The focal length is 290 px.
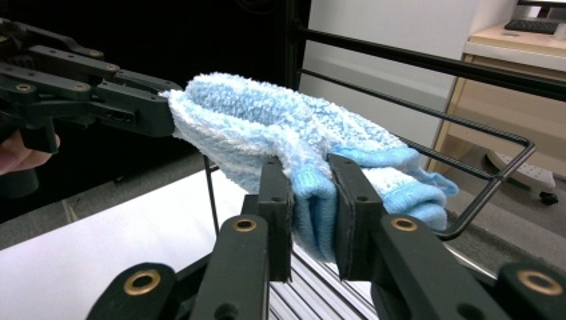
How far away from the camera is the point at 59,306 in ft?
1.153

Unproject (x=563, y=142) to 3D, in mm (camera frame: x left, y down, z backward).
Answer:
(-987, -62, -1012)

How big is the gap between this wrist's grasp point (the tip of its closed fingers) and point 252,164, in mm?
25

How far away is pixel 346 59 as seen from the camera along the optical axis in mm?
1530

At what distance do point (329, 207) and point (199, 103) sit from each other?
10.9cm

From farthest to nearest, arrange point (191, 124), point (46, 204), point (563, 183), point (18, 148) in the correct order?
point (563, 183) → point (46, 204) → point (18, 148) → point (191, 124)

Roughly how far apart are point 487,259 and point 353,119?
1346 millimetres

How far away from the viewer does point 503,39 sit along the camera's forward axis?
40.06 inches

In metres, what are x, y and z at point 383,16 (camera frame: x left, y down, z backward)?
(-0.449, -0.635, -1.278)

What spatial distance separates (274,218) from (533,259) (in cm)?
148.1

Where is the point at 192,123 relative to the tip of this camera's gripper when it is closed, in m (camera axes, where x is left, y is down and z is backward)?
(0.056, -0.026, -0.041)

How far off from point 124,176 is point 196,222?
1227 mm

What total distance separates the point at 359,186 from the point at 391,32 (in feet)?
4.608

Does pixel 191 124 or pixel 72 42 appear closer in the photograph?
pixel 191 124

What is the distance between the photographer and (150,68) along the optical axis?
1.214m

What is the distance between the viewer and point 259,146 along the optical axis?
118mm

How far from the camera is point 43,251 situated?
419 millimetres

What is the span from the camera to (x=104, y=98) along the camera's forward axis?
0.157 meters

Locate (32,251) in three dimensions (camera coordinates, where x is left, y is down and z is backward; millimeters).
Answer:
(363, 133, -418)

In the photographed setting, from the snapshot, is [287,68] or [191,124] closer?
[191,124]

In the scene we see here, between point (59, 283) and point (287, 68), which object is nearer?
point (59, 283)

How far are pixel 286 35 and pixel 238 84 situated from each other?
50.99 inches

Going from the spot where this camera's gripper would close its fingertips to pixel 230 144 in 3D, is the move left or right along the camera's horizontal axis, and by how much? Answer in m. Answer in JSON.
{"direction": "left", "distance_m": 0.032}

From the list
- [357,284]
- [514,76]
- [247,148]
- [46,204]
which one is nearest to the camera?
[247,148]

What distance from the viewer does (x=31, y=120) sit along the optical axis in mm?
141

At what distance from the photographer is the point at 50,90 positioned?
5.75 inches

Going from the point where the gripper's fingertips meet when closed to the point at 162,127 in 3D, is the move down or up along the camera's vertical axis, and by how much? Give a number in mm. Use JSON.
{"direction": "up", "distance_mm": 25}
